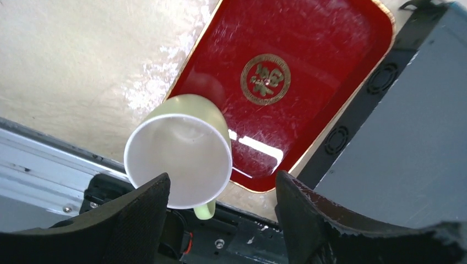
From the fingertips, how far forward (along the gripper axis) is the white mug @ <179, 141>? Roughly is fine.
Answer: 9 centimeters
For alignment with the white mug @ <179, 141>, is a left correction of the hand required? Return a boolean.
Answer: true
